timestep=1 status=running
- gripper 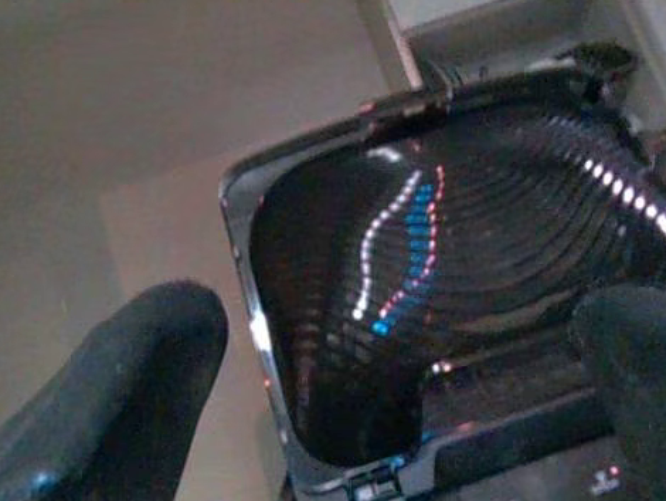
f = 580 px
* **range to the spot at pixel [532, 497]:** 57cm.
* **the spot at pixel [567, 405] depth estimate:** 58cm.
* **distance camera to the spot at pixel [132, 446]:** 7cm.
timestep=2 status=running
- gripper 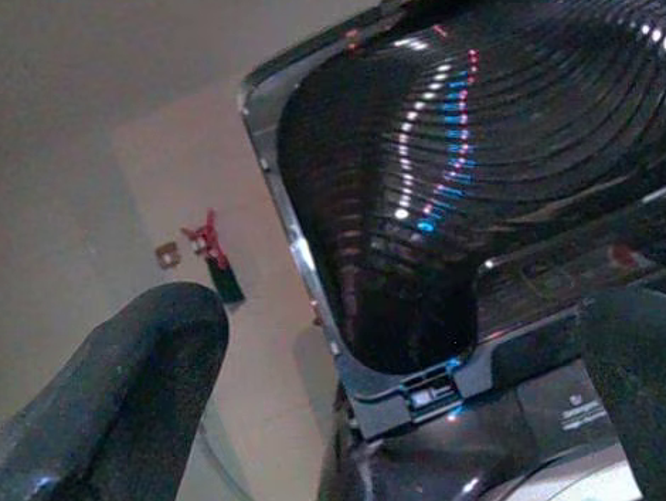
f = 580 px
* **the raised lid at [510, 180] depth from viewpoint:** 53cm.
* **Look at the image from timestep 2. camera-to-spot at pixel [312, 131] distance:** 60cm.
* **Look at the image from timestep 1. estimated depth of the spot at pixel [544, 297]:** 57cm.
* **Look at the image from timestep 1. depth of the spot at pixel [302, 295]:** 61cm.
